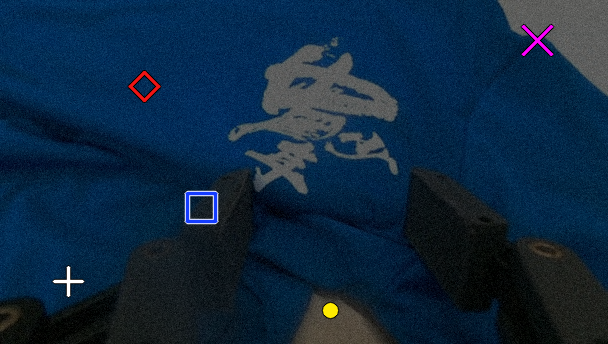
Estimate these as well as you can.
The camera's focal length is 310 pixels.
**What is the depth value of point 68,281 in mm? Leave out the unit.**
89

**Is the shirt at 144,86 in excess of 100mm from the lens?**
yep

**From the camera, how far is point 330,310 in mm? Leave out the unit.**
96

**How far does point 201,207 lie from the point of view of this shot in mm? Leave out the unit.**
75

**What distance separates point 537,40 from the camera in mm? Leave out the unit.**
138

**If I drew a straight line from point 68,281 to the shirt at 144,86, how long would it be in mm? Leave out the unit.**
80

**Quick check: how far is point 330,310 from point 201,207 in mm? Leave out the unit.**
52

